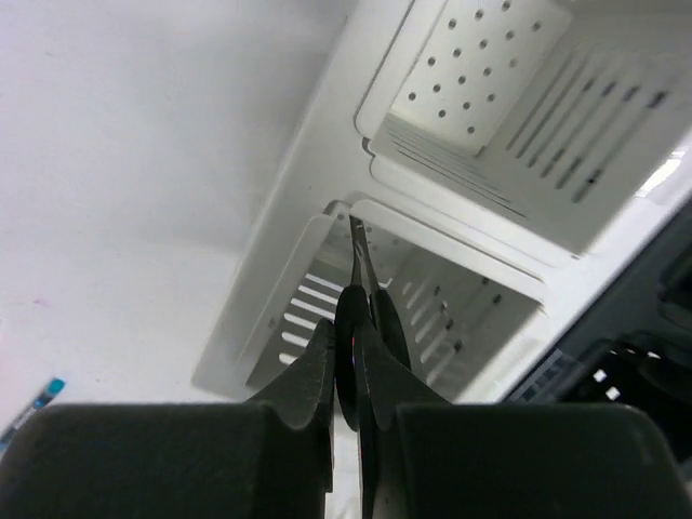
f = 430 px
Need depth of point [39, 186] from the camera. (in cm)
24.2 cm.
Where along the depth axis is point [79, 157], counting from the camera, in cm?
Point [79, 157] sits about 23.5 cm away.
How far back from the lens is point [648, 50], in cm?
I'd estimate 13.8 cm.
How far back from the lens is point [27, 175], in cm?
It's 23.9 cm away.
